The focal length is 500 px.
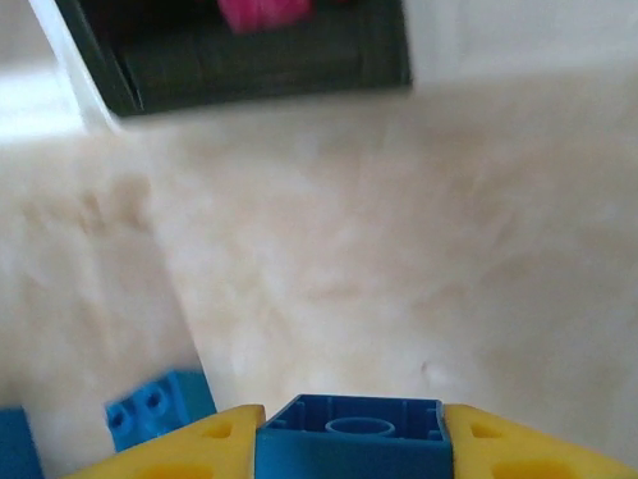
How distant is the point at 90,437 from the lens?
206mm

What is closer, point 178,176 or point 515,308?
point 515,308

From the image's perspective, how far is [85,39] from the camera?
0.606 feet

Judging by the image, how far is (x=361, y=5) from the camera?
155mm

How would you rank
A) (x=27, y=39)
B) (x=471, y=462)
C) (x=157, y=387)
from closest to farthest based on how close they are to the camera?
(x=471, y=462)
(x=157, y=387)
(x=27, y=39)

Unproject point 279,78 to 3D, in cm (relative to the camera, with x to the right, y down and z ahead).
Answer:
(-1.4, -5.6, 17.6)

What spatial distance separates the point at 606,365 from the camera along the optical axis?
0.148 m

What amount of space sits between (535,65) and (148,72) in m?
0.135

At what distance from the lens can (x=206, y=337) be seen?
19.9cm

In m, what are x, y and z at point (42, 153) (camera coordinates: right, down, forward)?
(-0.140, -0.044, 0.258)

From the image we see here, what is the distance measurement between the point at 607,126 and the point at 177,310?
0.174 metres

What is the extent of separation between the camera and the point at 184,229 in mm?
216

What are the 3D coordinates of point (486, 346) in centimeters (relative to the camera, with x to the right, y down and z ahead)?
(5.5, 3.5, 16.2)

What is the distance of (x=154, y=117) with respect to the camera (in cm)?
20.1

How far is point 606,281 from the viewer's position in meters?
0.154

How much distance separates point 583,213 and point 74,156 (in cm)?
22.7

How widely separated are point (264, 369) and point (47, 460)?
0.343ft

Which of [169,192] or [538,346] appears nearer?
[538,346]

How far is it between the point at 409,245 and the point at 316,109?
7.1 cm

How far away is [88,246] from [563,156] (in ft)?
0.660

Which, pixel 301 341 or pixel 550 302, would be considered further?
pixel 301 341

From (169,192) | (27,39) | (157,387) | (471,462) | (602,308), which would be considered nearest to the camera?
(471,462)

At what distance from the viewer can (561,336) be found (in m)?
0.155
